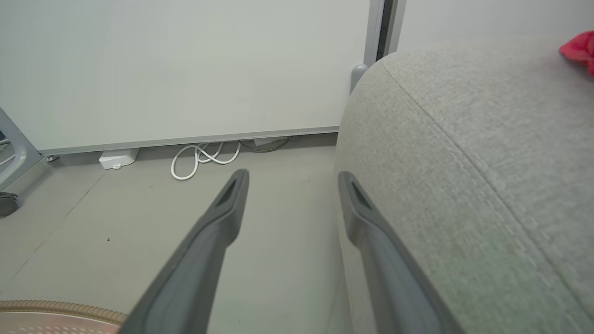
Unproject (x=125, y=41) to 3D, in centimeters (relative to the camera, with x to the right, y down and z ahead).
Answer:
(-36.9, -27.1, 47.9)

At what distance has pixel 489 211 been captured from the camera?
96 mm

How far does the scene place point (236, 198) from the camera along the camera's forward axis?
0.088 metres

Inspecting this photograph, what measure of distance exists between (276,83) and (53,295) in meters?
0.627

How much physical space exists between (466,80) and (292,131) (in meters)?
0.507

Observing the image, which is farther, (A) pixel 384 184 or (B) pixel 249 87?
(B) pixel 249 87

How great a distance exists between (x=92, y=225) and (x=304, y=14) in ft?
2.222

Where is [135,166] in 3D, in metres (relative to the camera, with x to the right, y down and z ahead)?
(-0.486, 0.002, 0.686)

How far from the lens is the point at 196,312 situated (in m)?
0.059

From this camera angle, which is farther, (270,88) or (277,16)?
(270,88)

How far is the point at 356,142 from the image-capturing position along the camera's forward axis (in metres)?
0.238

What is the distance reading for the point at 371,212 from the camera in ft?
0.265

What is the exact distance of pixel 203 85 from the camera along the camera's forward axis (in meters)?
0.551

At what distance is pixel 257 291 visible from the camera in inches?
15.61

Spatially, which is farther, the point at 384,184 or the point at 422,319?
the point at 384,184

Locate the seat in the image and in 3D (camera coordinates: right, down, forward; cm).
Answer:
(464,139), at (9.5, -1.5, 12.4)

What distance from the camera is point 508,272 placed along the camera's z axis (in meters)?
0.081

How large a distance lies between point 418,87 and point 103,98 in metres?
0.701
